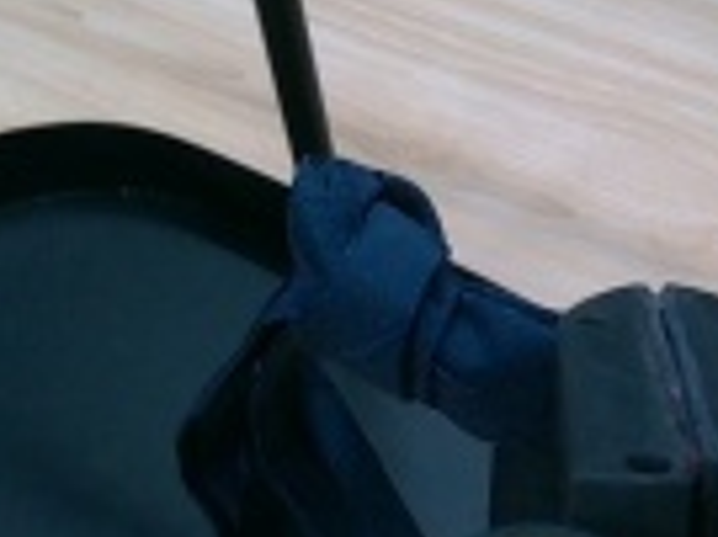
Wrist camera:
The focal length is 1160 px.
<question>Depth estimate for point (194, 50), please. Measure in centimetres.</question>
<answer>About 50.5 cm.</answer>
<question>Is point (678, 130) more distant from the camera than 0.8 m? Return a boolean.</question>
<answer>False</answer>
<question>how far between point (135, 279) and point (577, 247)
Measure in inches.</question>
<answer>About 5.7 in.</answer>
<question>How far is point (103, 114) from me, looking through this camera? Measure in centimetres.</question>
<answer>About 47.9 cm.</answer>
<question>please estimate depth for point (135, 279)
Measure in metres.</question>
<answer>About 0.395 m.</answer>
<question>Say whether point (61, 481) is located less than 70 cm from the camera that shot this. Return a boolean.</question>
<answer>True</answer>
